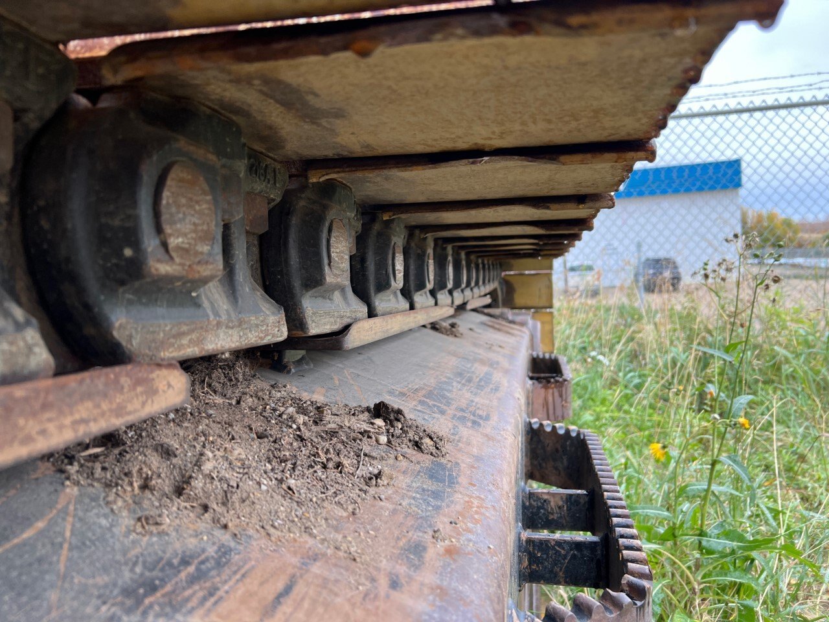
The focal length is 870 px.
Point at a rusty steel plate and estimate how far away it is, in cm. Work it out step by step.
Position in the image: (487, 172)
Opposite edges: (313, 180), (653, 157)
Size in pixels = √((653 − 313)² + (180 − 157)²) = 341 px
True size ≈ 30.0 cm
Depth = focal length × true size / size in pixels = 870 × 30.0 / 341 = 76.5 cm
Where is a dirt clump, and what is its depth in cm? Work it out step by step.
Position in the image: (249, 458)
Opposite edges: (50, 461), (442, 448)
Size in pixels = √((442 − 50)² + (461 − 448)²) = 392 px
True size ≈ 25.6 cm
Depth = focal length × true size / size in pixels = 870 × 25.6 / 392 = 56.8 cm
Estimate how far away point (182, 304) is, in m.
0.534
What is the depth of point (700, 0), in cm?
44.1
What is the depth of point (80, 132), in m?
0.491
